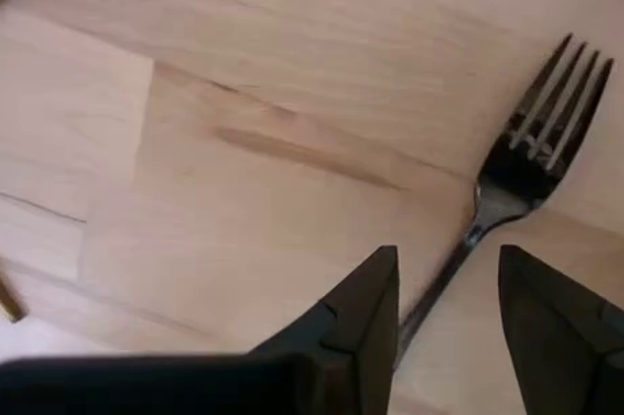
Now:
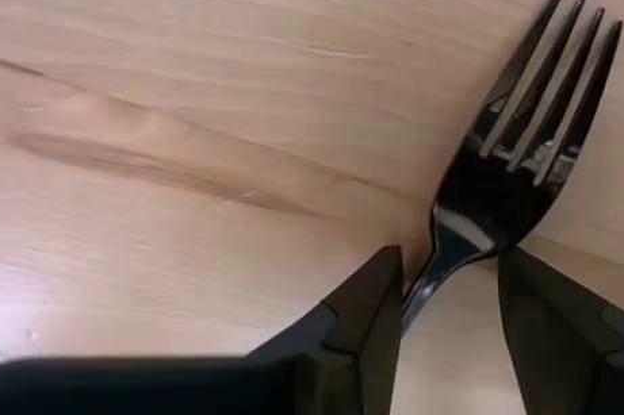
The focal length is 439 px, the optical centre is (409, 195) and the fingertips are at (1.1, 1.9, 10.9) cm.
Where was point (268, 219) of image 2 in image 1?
[367, 190]
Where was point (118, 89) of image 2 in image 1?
[280, 101]
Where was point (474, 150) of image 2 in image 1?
[507, 146]
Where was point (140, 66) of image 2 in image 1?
[296, 87]
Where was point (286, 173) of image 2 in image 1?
[381, 159]
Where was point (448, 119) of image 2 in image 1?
[491, 124]
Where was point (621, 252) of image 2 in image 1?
[620, 226]
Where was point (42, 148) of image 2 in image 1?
[230, 137]
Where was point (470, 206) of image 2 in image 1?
[503, 182]
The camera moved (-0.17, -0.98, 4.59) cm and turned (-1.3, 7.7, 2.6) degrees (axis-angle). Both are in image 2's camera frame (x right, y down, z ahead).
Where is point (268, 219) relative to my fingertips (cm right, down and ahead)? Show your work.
In image 1: (367, 190)
Lens distortion: small
With the camera's turn undone = (367, 190) rotated by (1.3, -7.7, -2.6) degrees = (306, 183)
Disparity in x = 306 - 268 = 38 px
Pixels from centre = 306 - 409 = -103 px
Depth = (focal length * move right - pixels from centre * move ahead) / disparity = (439 * (-0.17) - (-103) * 4.59) / 38 = (-74.63 - (-472.77)) / 38 = 398.14 / 38 = 10.5 cm
Right of the camera = (x - centre x) * depth / focal length = (268 - 409) * 10.5 / 439 = -3.4 cm
Down from the camera = (y - centre y) * depth / focal length = (219 - 195) * 10.5 / 439 = 0.6 cm
Offset = (right, down, depth) - fingertips = (-3.4, 0.6, 10.5) - (1.1, 1.9, 10.9) = (-4.5, -1.3, -0.4) cm
Is that point where the fingertips would close? maybe
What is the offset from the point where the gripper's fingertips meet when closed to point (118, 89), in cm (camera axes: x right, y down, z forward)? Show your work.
In image 1: (280, 101)
Lens distortion: small
With the camera's turn undone = (280, 101) rotated by (1.3, -7.7, -2.6) degrees = (207, 93)
Disparity in x = 207 - 118 = 89 px
Pixels from centre = 207 - 409 = -202 px
Depth = (focal length * move right - pixels from centre * move ahead) / disparity = (439 * (-0.17) - (-202) * 4.59) / 89 = (-74.63 - (-927.18)) / 89 = 852.55 / 89 = 9.6 cm
Right of the camera = (x - centre x) * depth / focal length = (118 - 409) * 9.6 / 439 = -6.4 cm
Down from the camera = (y - centre y) * depth / focal length = (89 - 195) * 9.6 / 439 = -2.3 cm
Offset = (right, down, depth) - fingertips = (-6.4, -2.3, 9.6) - (1.1, 1.9, 10.9) = (-7.5, -4.2, -1.3) cm
Is that point where the fingertips would close? no
